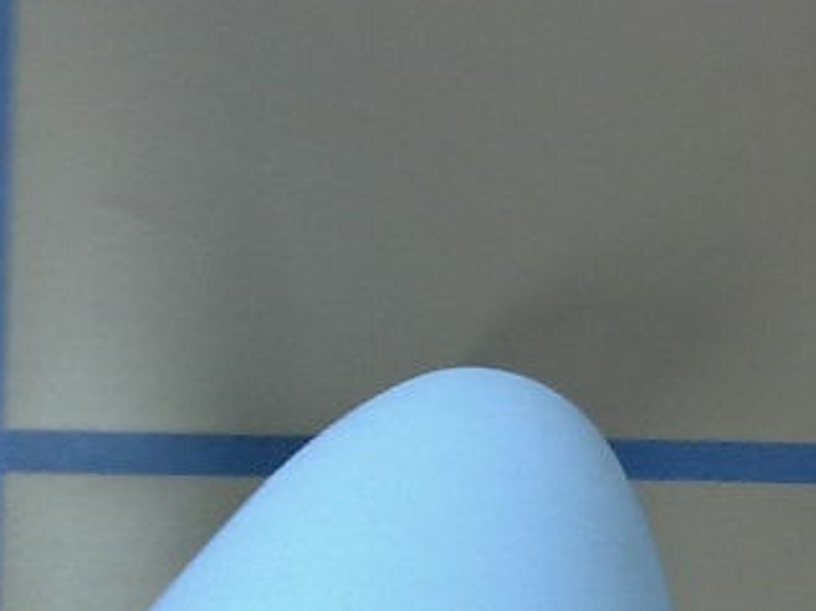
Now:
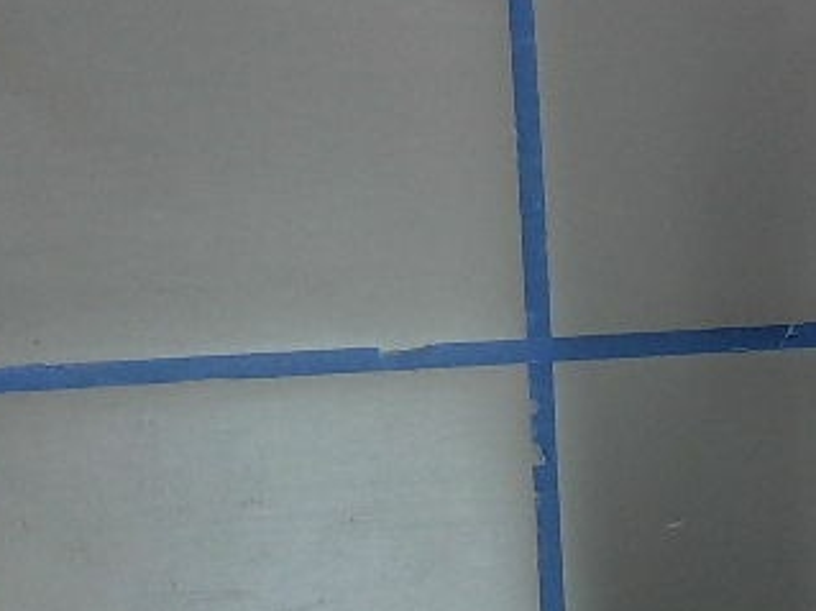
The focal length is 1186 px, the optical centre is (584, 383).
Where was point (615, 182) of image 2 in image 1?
[121, 166]
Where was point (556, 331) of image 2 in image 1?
[10, 419]
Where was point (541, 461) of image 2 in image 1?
out of view
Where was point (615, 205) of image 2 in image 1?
[119, 207]
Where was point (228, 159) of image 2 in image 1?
out of view
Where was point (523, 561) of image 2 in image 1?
out of view
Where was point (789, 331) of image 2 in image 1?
hidden
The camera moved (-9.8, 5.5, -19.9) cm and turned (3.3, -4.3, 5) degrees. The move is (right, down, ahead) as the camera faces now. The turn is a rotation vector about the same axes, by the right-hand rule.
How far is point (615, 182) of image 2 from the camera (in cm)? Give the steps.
Match in image 1: (121, 166)
Lens distortion: small
Corrected for the turn = (121, 166) rotated by (-3.3, 4.3, -5) degrees = (210, 276)
Shift in x = 210 - 615 = -405 px
Pixels from centre = 210 - 584 = -374 px
Depth = (focal length × move right - pixels from centre × move ahead) / shift = (1186 × (-9.8) - (-374) × (-19.9)) / (-405) = (-11622.8 - 7442.6) / (-405) = -19065.4 / (-405) = 47.1 cm
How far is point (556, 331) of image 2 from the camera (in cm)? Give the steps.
Match in image 1: (10, 419)
Lens distortion: small
Corrected for the turn = (10, 419) rotated by (-3.3, 4.3, -5) degrees = (122, 530)
Shift in x = 122 - 556 = -434 px
Pixels from centre = 122 - 584 = -462 px
Depth = (focal length × move right - pixels from centre × move ahead) / shift = (1186 × (-9.8) - (-462) × (-19.9)) / (-434) = (-11622.8 - 9193.8) / (-434) = -20816.6 / (-434) = 48.0 cm
